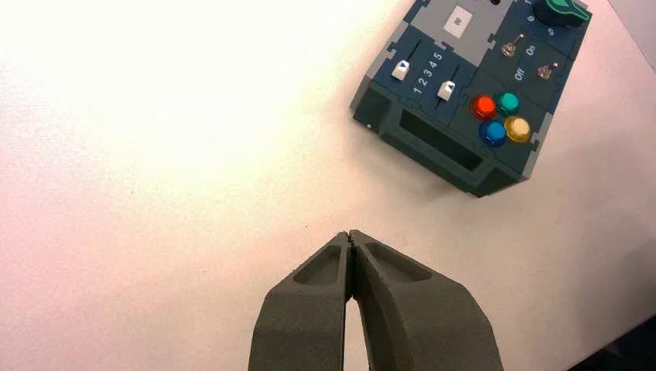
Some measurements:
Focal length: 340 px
Question: Estimate the distance between the camera and the spot at pixel x=329, y=188. Tell me briefly.
Answer: 0.419 m.

Question: Which of the two, the spot at pixel x=613, y=287 or the spot at pixel x=107, y=267, is further from the camera? Tell me briefly.
Answer: The spot at pixel x=613, y=287, I'd say.

Question: i need the depth for the spot at pixel x=579, y=164
Tell me briefly.
Answer: The spot at pixel x=579, y=164 sits about 0.500 m away.

